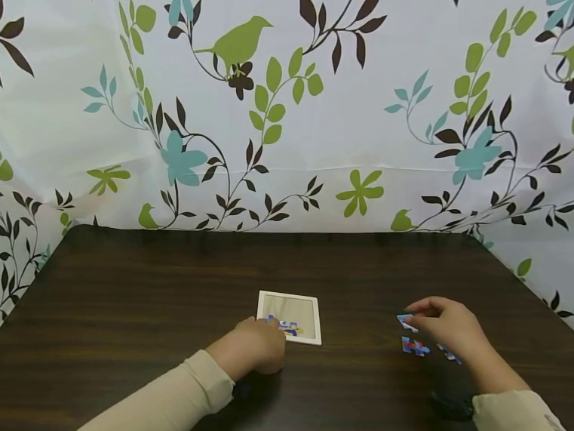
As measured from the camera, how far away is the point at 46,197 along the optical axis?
54.1cm

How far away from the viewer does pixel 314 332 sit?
0.628 m

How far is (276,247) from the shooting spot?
84.6 centimetres

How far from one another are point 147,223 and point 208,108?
1.156 feet

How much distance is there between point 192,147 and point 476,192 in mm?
595

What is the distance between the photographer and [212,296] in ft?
2.152

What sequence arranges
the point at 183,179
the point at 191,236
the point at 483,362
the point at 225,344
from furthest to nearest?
the point at 191,236, the point at 183,179, the point at 483,362, the point at 225,344

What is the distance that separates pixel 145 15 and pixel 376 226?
0.672m

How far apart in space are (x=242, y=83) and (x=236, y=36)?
7.5cm

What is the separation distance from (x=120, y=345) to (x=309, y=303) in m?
0.343

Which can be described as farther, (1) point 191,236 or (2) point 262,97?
(1) point 191,236

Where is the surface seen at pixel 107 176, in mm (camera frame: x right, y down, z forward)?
(-363, -87, 648)

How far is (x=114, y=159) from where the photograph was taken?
0.623 meters

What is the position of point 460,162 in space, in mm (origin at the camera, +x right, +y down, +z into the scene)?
(328, -115, 734)

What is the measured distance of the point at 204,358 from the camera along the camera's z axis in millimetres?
414

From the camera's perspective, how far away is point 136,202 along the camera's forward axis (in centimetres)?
72.8

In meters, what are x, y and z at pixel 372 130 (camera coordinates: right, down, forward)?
(0.151, -0.172, 0.655)

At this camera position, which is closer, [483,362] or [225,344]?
[225,344]

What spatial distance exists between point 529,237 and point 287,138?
0.569 m

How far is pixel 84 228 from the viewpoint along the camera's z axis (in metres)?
0.789

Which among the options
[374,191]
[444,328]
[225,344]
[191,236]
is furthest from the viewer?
[191,236]

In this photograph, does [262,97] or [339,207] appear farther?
[339,207]

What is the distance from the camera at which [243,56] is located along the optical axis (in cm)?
51.3
